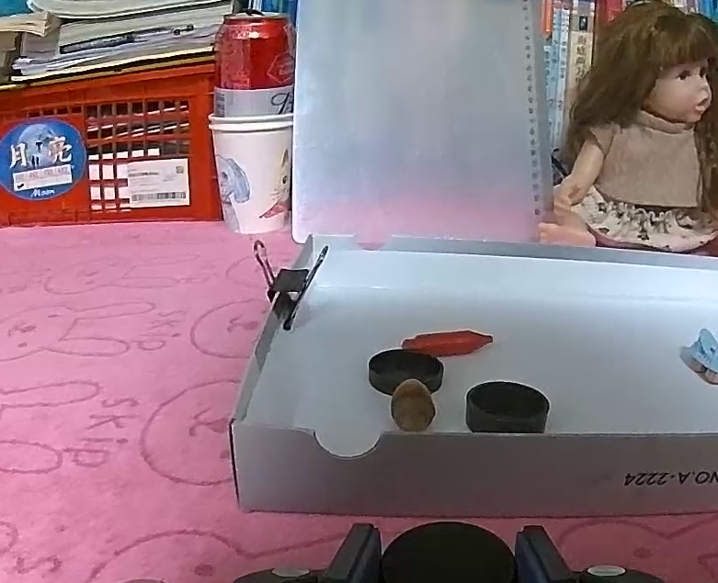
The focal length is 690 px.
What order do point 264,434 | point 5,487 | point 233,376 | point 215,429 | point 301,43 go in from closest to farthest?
1. point 264,434
2. point 5,487
3. point 215,429
4. point 233,376
5. point 301,43

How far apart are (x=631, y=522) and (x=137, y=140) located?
538 mm

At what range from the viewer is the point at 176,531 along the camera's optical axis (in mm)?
210

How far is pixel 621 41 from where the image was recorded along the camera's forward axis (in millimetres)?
519

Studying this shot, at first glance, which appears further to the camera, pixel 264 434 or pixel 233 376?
pixel 233 376

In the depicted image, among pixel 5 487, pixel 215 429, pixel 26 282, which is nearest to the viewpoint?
pixel 5 487

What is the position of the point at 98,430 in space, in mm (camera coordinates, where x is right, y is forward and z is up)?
(-110, 269, -55)

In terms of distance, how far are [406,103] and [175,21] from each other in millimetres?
219

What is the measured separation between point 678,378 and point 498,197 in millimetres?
291

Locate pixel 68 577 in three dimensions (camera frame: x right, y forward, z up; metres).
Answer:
(-0.093, 0.186, -0.084)

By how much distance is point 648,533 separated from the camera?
0.674 feet

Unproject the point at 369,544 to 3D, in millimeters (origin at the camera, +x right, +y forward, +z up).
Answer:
(1, 126, -48)

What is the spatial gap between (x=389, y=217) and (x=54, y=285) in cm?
26.7

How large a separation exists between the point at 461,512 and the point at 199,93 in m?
0.477

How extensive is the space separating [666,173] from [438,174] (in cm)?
20.0

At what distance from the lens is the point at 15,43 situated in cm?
56.3

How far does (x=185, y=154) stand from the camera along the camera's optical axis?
0.606 metres

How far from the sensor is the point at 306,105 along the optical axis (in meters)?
0.557

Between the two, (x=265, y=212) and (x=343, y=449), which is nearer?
(x=343, y=449)

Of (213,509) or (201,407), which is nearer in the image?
(213,509)

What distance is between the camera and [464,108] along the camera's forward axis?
579mm

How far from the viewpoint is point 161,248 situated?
52.9cm

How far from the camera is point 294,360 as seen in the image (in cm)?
31.5
